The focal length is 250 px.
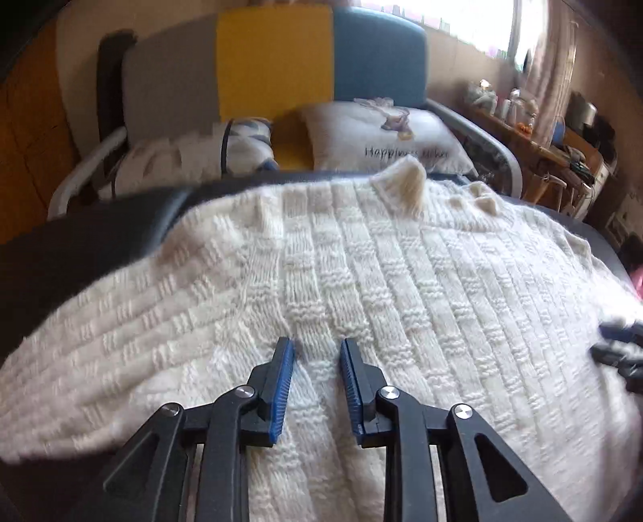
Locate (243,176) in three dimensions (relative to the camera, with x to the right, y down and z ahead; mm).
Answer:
(-82, -116, 252)

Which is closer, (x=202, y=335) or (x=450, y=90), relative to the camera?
(x=202, y=335)

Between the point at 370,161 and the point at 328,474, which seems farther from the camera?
the point at 370,161

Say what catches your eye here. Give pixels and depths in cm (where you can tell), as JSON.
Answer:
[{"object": "deer", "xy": [398, 122], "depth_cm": 57.1}, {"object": "wooden shelf", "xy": [514, 136]}, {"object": "white knitted sweater", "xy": [402, 289], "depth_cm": 13.9}, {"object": "sofa", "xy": [273, 72], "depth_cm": 55.8}, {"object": "patterned cushion", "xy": [200, 157], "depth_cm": 48.4}]

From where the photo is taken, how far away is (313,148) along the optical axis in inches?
23.08

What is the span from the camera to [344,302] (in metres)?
0.131

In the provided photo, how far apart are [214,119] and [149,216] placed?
651 millimetres

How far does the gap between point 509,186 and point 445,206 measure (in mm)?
502

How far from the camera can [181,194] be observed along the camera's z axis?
8.92 inches

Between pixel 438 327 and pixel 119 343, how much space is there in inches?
7.14

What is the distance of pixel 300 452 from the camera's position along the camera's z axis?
0.083 meters

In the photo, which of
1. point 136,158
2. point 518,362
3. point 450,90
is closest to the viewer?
point 518,362

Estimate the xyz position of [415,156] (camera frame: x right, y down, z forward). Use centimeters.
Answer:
(27.5, -34.0, 57.8)

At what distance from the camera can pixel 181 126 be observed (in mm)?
618

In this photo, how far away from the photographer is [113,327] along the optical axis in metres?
0.109

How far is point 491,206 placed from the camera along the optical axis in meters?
0.199

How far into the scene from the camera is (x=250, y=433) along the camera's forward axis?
61 mm

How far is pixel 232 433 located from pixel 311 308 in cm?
8.0
